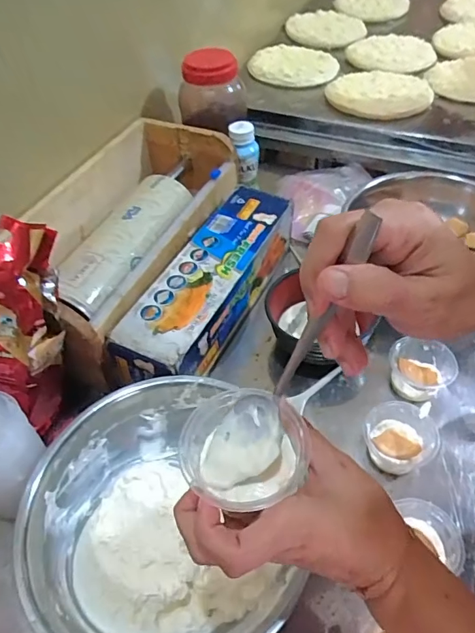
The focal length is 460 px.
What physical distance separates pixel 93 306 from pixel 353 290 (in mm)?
415

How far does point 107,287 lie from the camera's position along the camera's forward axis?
1.822 ft

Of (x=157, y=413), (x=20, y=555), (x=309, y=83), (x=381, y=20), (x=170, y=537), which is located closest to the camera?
(x=20, y=555)

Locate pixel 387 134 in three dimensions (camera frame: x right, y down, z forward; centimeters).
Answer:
(29.0, -35.4, 89.2)

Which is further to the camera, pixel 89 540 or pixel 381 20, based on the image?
pixel 381 20

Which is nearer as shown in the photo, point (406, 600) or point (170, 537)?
point (406, 600)

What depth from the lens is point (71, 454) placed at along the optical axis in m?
0.46

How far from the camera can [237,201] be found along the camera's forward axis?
70.1 centimetres

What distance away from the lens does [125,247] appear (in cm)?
60.1

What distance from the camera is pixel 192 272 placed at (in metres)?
0.60

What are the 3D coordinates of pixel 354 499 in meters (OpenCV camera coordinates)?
(0.066, 0.103, 0.255)

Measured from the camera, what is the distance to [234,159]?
0.76m

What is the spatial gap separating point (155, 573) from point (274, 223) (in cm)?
45.9

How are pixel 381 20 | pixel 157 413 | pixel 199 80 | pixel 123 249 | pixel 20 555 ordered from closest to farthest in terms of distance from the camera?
pixel 20 555
pixel 157 413
pixel 123 249
pixel 199 80
pixel 381 20

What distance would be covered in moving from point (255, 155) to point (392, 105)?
34.5 cm

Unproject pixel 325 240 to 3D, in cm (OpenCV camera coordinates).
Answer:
(3.9, -3.4, 20.5)

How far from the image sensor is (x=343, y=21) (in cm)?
127.7

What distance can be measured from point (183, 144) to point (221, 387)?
18.25 inches

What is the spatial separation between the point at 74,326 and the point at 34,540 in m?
0.21

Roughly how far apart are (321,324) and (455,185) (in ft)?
2.09

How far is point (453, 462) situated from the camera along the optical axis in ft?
1.64

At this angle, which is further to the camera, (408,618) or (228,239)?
(228,239)

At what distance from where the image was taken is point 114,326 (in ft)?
1.75
